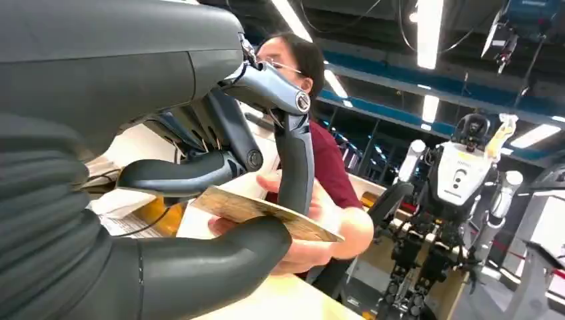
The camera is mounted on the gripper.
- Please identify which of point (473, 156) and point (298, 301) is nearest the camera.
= point (298, 301)
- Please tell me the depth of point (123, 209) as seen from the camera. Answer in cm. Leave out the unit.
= 49.8
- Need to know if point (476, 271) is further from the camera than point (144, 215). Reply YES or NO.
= YES
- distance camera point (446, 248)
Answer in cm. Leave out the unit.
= 165.3
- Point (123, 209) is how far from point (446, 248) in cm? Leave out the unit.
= 173.2
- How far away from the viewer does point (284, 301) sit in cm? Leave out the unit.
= 44.1
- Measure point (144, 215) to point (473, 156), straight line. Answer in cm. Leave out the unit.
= 170.7
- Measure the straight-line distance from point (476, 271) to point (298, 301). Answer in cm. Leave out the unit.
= 156.4
